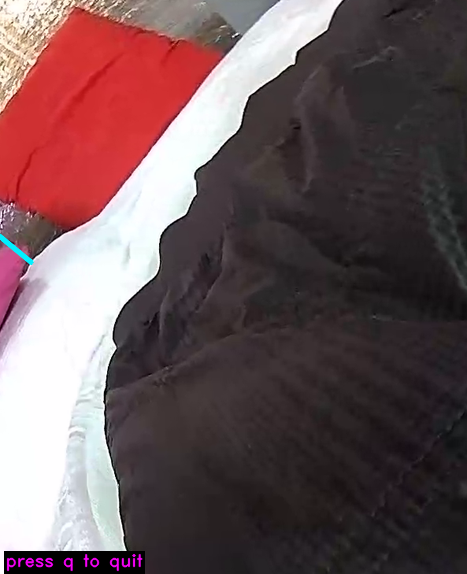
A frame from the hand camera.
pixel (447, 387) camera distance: 81 mm
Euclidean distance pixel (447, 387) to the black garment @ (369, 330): 29 mm
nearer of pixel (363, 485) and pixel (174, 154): pixel (363, 485)
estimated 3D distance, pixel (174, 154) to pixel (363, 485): 531 mm
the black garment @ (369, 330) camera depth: 108 mm
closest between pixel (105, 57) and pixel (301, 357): pixel (301, 357)
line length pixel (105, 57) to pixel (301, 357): 865 mm
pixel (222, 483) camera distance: 111 mm
